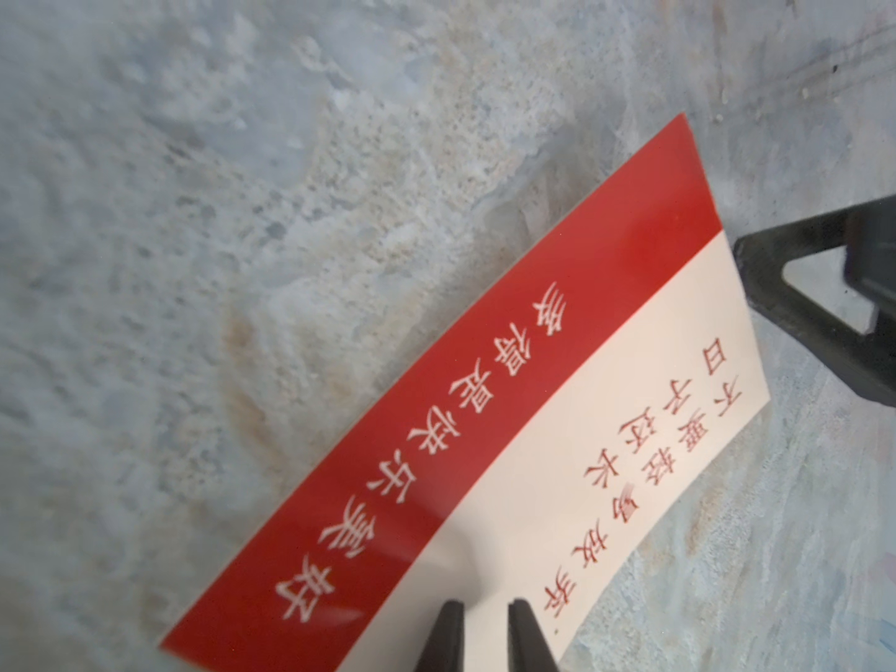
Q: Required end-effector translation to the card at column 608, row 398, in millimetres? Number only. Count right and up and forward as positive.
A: (33, 32, 38)
